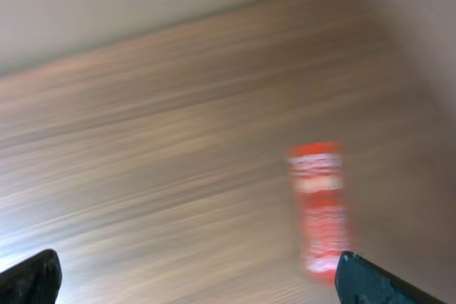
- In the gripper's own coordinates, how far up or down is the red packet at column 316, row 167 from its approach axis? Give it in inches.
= down: 2.9
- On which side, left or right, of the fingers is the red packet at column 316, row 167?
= right
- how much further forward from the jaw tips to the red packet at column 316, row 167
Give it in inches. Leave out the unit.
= 8.8
